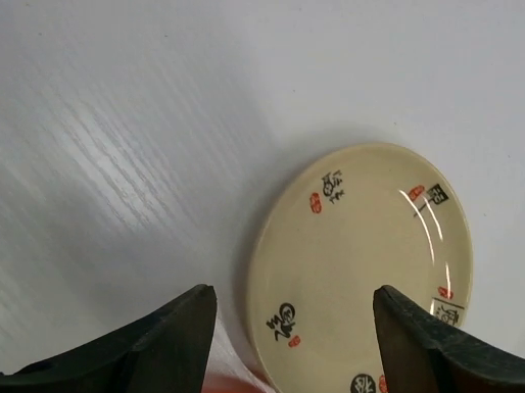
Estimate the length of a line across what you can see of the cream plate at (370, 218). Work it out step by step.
Actual size ≈ 14.5 cm
Edges: (270, 381), (441, 175)
Apparent size = sqrt((441 - 270)^2 + (381 - 175)^2) = 268 px
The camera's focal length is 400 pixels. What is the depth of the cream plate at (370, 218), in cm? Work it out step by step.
Depth = focal length * actual size / apparent size = 400 * 14.5 / 268 = 21.6 cm
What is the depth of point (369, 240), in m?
0.223
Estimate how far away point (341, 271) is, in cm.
21.6
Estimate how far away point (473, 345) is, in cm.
8.9
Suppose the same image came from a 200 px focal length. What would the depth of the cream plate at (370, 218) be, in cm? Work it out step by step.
Depth = focal length * actual size / apparent size = 200 * 14.5 / 268 = 10.8 cm
